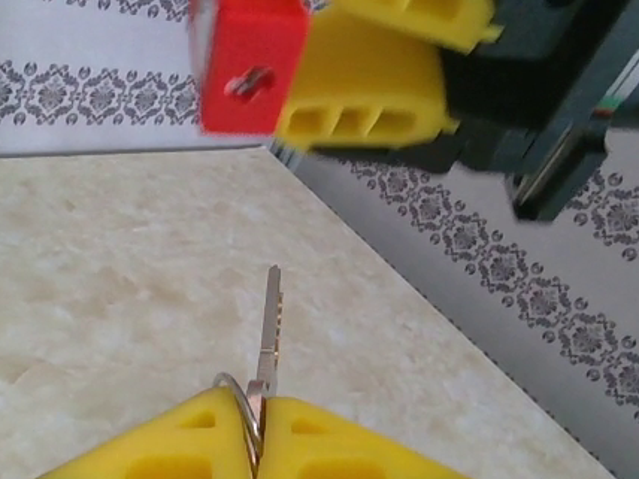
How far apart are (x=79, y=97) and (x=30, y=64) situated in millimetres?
72

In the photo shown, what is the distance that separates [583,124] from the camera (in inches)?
5.85

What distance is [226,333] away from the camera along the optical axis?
53.3 cm

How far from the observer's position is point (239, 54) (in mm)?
128

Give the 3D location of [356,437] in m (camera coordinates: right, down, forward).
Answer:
(0.005, 0.026, 0.079)

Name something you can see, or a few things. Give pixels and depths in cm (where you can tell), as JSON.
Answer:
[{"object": "keyhole", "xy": [250, 82], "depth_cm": 13.6}, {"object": "key ring", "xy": [235, 391]}]

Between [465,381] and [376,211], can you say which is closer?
[465,381]

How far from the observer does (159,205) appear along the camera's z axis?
63.5 centimetres

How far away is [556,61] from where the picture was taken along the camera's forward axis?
13.5cm

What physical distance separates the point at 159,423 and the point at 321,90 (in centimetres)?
9.9

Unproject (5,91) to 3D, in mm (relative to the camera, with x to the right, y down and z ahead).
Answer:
(-304, -143, 532)

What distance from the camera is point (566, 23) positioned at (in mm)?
122

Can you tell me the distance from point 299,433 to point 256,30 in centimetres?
8.4

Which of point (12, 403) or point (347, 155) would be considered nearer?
point (347, 155)

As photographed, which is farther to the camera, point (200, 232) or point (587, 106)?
point (200, 232)

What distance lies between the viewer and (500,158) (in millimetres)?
150

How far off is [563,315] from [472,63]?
0.635 m

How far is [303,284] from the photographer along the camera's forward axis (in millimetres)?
654
